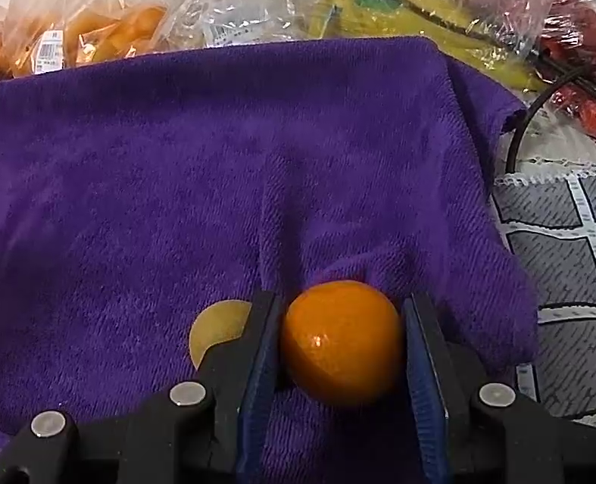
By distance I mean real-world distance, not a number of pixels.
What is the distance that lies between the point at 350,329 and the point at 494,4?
0.187 meters

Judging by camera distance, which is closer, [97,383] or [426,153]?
[97,383]

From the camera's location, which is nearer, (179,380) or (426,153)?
(179,380)

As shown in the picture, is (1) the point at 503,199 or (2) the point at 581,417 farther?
(1) the point at 503,199

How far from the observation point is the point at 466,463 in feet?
0.215

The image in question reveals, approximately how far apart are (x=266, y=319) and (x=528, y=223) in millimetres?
117

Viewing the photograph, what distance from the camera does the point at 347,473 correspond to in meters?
0.116

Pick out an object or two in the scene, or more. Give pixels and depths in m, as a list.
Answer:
- purple towel (152, 188): 0.210 m

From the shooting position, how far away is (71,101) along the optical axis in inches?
9.77

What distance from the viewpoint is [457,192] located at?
0.142m

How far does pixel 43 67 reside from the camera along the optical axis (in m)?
0.299

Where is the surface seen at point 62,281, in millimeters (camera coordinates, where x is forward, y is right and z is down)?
(181, -100, 19)

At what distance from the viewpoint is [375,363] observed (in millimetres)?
104

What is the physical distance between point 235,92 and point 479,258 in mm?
160

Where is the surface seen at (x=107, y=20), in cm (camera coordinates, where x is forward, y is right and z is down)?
(28.2, -13.8, -15.0)

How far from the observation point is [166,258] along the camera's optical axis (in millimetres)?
181

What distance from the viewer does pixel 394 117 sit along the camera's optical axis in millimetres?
198

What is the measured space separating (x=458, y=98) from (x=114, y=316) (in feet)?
0.547
